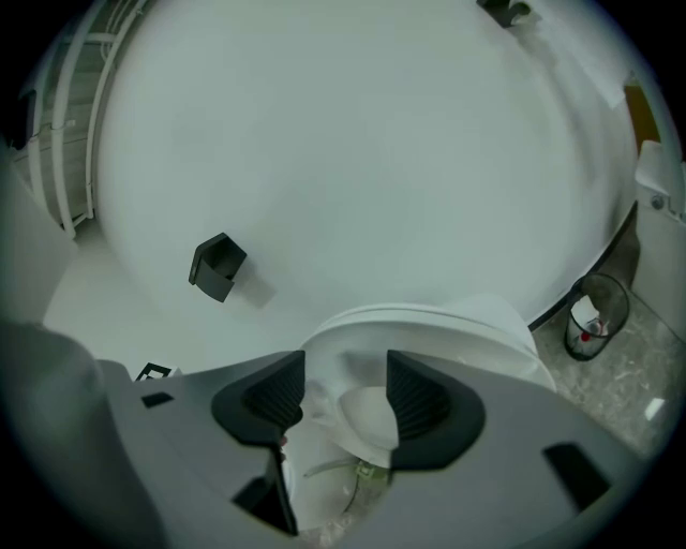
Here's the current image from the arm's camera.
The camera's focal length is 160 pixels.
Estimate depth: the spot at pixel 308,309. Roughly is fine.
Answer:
The z-distance from the camera to the spot at pixel 308,309 is 50 centimeters.
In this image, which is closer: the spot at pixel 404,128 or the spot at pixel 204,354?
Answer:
Of the spot at pixel 204,354 and the spot at pixel 404,128, the one nearer the lens is the spot at pixel 404,128.
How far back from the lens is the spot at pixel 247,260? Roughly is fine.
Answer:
The camera sees the spot at pixel 247,260 at a depth of 44 centimeters.
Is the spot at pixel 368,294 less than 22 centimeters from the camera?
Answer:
nope
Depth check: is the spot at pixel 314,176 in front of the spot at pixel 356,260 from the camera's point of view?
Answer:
yep
